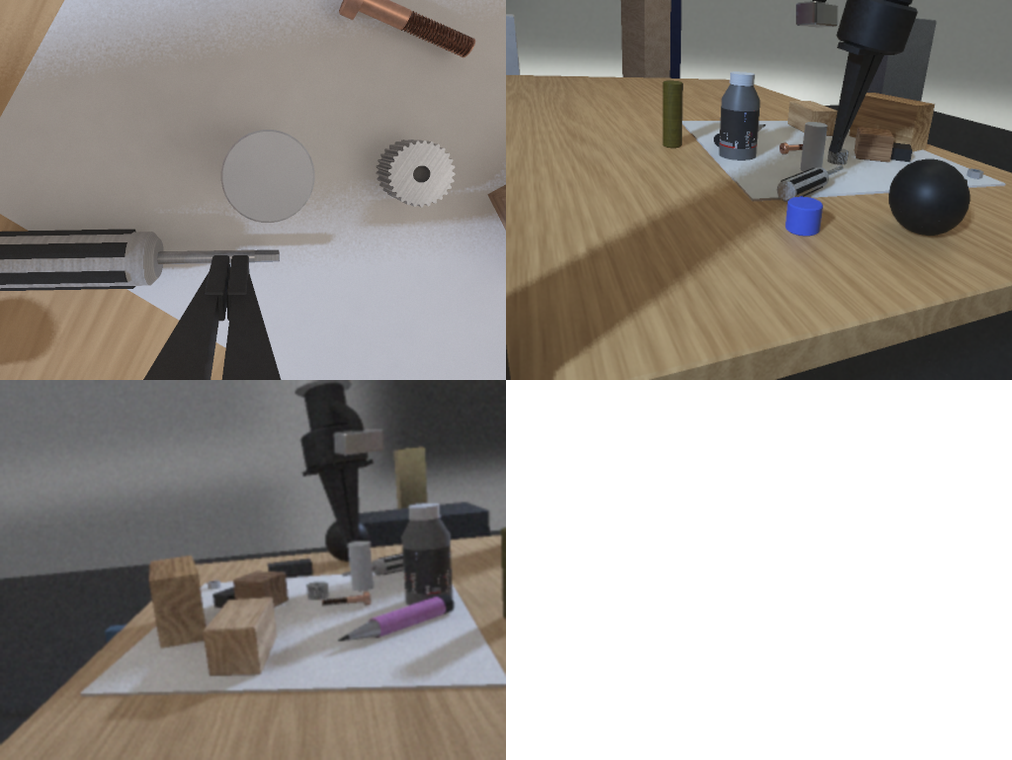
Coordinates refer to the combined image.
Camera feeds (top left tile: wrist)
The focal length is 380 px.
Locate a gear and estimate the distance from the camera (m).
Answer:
(426,175), 0.147 m

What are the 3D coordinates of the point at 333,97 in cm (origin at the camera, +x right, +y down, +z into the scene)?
(3.3, -3.8, 15.6)

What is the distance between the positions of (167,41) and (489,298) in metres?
0.177

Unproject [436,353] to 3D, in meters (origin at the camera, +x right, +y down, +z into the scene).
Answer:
(0.082, 0.073, 0.172)

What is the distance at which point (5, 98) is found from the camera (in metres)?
0.162

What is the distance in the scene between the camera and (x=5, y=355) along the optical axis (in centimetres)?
18.0

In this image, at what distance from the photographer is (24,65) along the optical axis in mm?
160

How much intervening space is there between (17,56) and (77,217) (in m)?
0.071

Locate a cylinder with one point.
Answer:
(267, 176)

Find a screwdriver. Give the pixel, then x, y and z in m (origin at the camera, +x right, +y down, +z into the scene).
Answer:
(78,259), at (-0.066, 0.026, 0.147)

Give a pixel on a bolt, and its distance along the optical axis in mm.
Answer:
(402, 18), 140 mm

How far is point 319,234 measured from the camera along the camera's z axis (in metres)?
0.165

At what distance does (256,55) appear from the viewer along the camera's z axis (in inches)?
6.07

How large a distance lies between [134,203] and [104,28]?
0.073 meters

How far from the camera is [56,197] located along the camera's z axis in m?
0.166

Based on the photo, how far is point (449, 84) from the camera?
154 millimetres

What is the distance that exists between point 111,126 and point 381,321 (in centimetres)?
14.4

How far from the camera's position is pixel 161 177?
0.535 ft
